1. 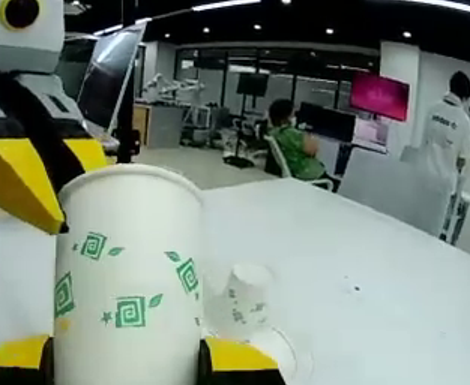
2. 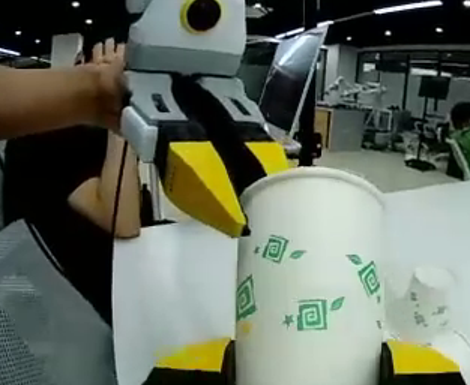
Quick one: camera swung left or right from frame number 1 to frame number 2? Left
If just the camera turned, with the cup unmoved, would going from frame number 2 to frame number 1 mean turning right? Yes
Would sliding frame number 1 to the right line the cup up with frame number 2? Yes
